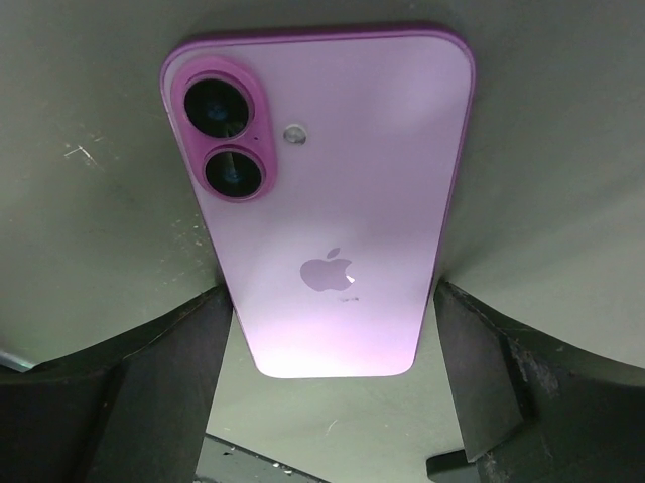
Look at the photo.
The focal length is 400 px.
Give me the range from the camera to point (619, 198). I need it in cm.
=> 11.7 centimetres
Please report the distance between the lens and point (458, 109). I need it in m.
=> 0.091 metres
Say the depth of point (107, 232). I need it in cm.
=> 12.7 centimetres
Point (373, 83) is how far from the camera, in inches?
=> 3.4 inches
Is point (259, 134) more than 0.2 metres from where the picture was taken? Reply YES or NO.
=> NO
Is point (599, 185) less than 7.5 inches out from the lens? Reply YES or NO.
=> YES
